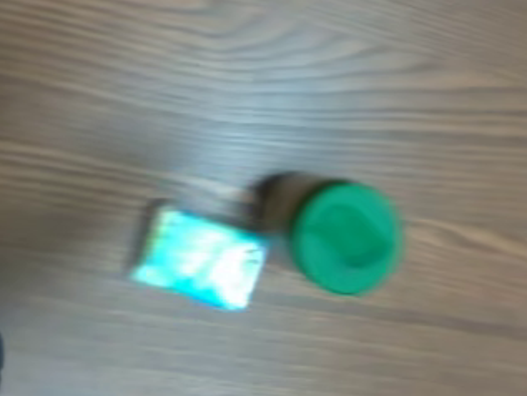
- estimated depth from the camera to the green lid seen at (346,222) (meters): 0.308
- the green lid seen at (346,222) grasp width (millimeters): 64
